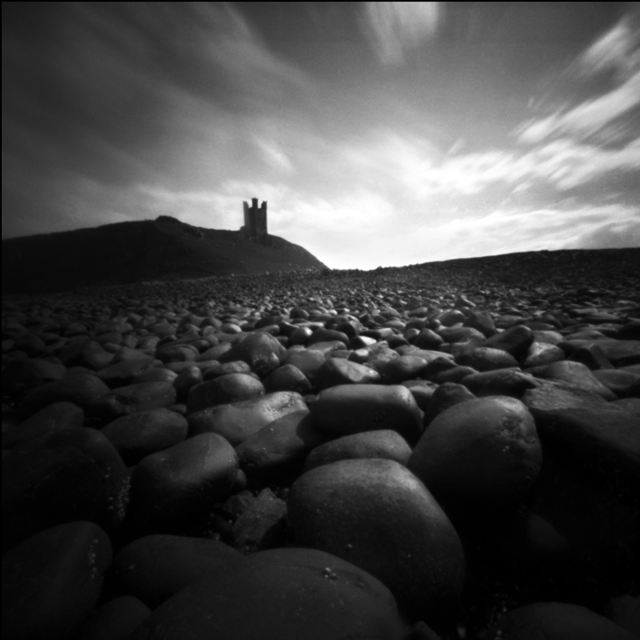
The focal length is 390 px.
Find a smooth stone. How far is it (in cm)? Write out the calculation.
Position in the image: (382, 529)
Opposite edges: (302, 475), (461, 588)
Size in pixels = sqrt((461 - 302)**2 + (588 - 475)**2) = 195 px
True size ~ 38.0 cm
Distance from the camera = focal length * true size / size in pixels = 390 * 38.0 / 195 = 76.0 cm
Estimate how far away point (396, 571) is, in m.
0.712
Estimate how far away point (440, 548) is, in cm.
74.1
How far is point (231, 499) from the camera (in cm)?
101.6
